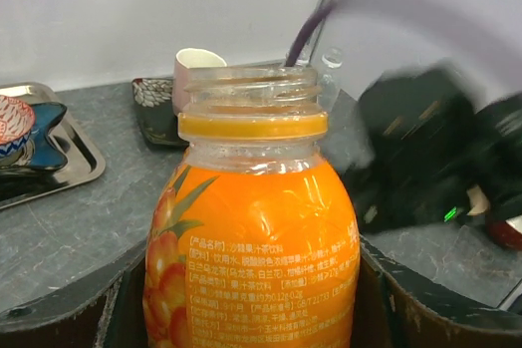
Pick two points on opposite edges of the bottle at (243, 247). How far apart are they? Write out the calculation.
Actual span ≈ 5.6 cm
Opposite edges: (147, 247), (359, 247)
Span in pixels = 359 - 147 = 212 px
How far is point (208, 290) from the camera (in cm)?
9.0
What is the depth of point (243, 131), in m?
0.091
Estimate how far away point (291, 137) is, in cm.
9.4
